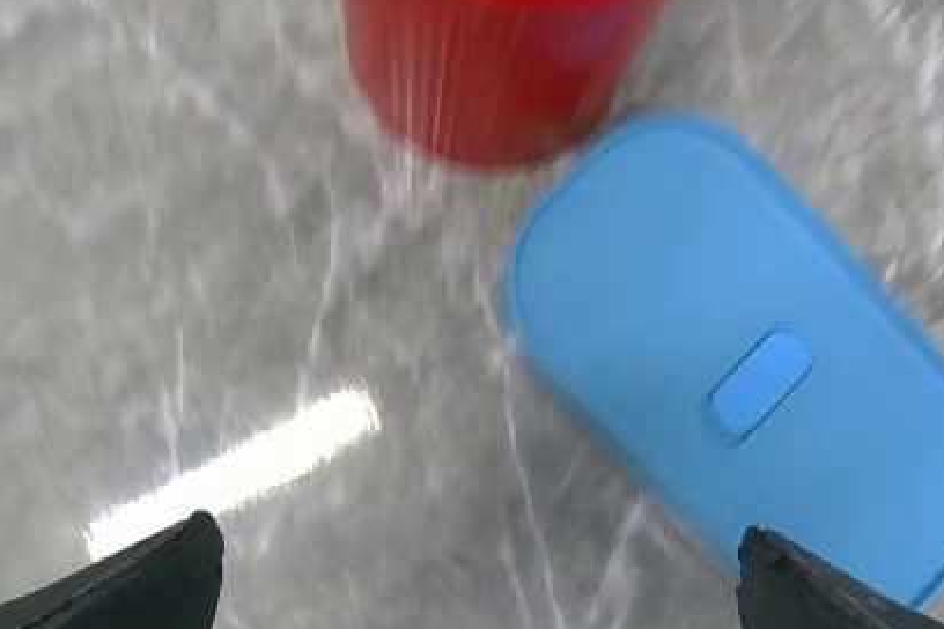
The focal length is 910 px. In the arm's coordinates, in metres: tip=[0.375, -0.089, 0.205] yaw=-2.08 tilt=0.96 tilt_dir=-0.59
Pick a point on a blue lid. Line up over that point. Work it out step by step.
Blue lid: at (688, 304)
Spot straight below the gripper: (443, 520)
Error right in the picture ≈ 0.078 m
Error up in the picture ≈ 0.072 m
Picture right, in the arm's axes = (cos(yaw), sin(yaw)) = (cos(-2.08), sin(-2.08)) = (-0.487, -0.873)
Picture up, in the arm's axes = (-sin(yaw), cos(yaw)) = (0.873, -0.487)
Move = error right * picture right + error up * picture up = 0.078 * (-0.487, -0.873) + 0.072 * (0.873, -0.487) = (0.025, -0.103) m
Goal = tip + move = (0.375, -0.089) + (0.025, -0.103) = (0.400, -0.192) m
Length of the move = sqrt(0.025^2 + (-0.103)^2) = 0.106 m
Lined up before the move (within 0.02 m)? 0.106 >= 0.02, so no
